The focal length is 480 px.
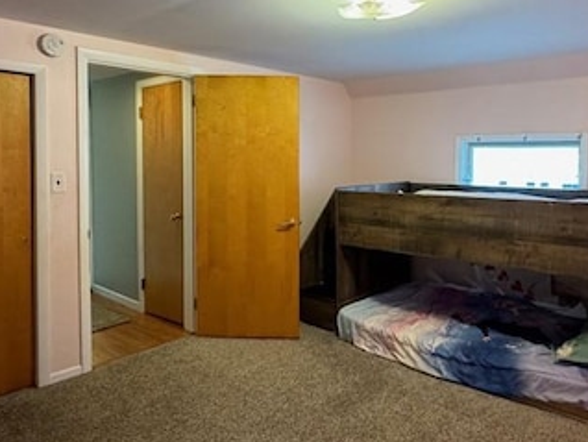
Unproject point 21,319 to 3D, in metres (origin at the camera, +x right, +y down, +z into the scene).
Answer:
(-1.57, 0.55, 3.04)

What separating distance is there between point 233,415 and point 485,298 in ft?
6.87

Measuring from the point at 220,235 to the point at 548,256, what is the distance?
2248mm

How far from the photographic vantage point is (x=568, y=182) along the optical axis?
11.3ft

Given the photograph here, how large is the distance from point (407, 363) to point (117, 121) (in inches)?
130

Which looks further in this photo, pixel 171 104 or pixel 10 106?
pixel 171 104

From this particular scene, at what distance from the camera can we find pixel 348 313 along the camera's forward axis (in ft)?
11.8

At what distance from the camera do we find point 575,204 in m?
2.43

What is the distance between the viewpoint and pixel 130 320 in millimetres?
4266

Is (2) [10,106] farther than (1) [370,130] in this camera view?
No

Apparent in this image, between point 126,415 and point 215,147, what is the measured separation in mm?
1814

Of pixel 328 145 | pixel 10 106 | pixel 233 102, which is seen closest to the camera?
pixel 10 106

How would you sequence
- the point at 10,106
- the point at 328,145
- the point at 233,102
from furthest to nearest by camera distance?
the point at 328,145
the point at 233,102
the point at 10,106

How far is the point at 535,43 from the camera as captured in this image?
283 centimetres

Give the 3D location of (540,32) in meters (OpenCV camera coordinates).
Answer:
(1.46, -1.12, 2.58)

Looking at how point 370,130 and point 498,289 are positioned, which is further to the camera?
point 370,130

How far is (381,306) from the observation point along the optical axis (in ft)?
12.1

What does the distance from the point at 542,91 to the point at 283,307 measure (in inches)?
102

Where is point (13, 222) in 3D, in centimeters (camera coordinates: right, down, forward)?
(-159, -1, 295)

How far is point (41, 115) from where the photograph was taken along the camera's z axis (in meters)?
2.91

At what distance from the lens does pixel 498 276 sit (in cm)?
372

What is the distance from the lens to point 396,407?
2.65 metres

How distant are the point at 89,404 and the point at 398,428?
5.52ft
